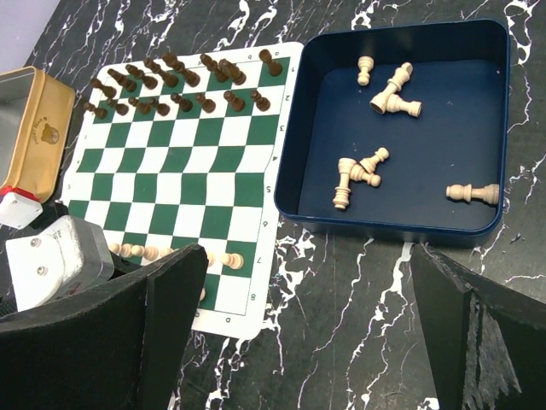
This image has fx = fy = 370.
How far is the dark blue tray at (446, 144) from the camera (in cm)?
33.4
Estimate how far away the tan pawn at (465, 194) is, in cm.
29.3
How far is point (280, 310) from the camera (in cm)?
35.7
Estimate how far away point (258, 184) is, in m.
0.399
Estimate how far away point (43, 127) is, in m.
0.501
